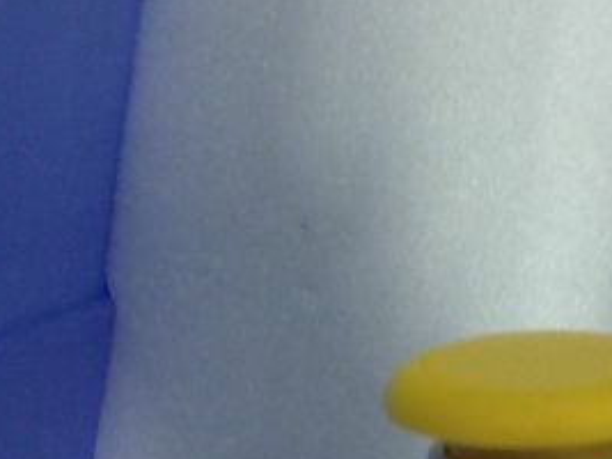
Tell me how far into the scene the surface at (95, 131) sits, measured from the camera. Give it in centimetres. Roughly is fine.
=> 19 centimetres
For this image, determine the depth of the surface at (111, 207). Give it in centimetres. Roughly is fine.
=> 20 centimetres
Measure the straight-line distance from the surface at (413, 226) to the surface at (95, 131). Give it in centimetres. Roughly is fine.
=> 6 centimetres
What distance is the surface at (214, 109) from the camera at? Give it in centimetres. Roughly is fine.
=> 20 centimetres
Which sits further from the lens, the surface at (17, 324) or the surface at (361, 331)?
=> the surface at (361, 331)
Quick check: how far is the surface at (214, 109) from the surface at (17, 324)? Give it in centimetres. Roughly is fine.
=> 6 centimetres
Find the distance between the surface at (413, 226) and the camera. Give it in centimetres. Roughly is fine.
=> 20 centimetres
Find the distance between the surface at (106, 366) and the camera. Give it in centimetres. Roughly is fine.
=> 20 centimetres
